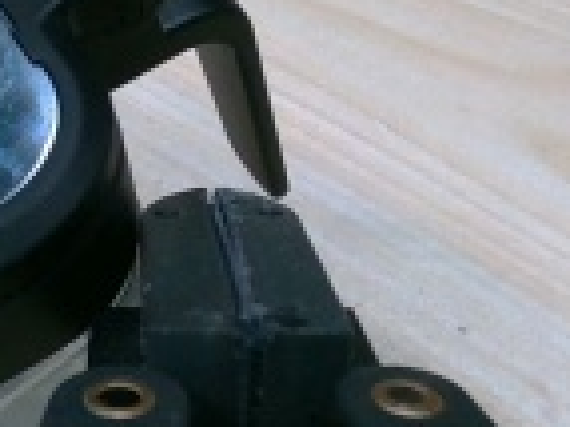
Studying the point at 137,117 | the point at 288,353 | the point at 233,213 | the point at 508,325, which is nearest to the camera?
the point at 288,353

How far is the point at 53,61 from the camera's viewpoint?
97 millimetres

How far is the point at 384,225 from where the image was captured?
0.18m

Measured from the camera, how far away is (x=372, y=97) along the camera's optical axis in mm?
197

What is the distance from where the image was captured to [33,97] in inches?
3.71

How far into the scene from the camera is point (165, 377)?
0.240ft

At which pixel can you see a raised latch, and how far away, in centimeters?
(169, 9), 11.4 centimeters

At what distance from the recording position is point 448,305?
169mm

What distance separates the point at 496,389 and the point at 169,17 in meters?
0.09

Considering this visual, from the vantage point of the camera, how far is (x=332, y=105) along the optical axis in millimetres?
197

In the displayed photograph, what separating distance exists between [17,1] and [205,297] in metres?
0.05

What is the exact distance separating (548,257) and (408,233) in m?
0.03

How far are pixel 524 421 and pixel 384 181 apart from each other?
54 millimetres

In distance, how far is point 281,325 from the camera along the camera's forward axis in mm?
78

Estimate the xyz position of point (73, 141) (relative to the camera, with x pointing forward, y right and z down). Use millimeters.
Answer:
(88, -22, -7)

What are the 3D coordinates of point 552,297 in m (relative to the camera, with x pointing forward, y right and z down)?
(0.170, 0.048, 0.015)

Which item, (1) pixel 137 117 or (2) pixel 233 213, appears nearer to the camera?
(2) pixel 233 213

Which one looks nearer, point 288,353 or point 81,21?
point 288,353
